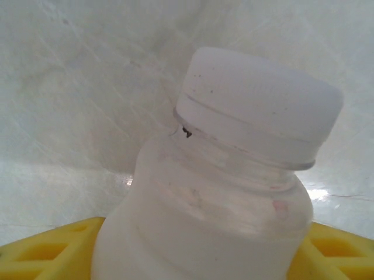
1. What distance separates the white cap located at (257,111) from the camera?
About 9.2 centimetres.
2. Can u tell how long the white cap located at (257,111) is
About 7.2 centimetres.
